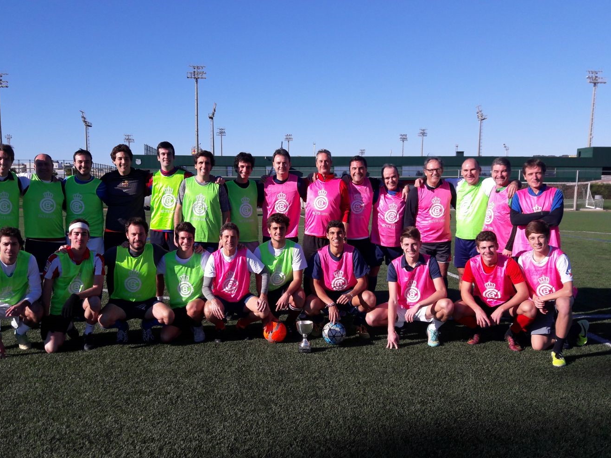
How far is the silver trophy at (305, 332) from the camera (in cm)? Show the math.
Opposite edges: (304, 319), (304, 352)
Actual size ~ 27.9 cm
Size in the image = 352 - 319 = 33 px
Focal length ~ 520 px
Distance = focal length * actual size / size in the image = 520 * 27.9 / 33 = 439.6 cm
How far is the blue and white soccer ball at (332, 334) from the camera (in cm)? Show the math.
Opposite edges: (322, 333), (346, 333)
Actual size ~ 21.5 cm
Size in the image = 346 - 322 = 24 px
Distance = focal length * actual size / size in the image = 520 * 21.5 / 24 = 465.8 cm
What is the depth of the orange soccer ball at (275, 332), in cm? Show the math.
Opposite edges: (263, 332), (287, 332)
Actual size ~ 21.7 cm
Size in the image = 287 - 263 = 24 px
Distance = focal length * actual size / size in the image = 520 * 21.7 / 24 = 470.2 cm
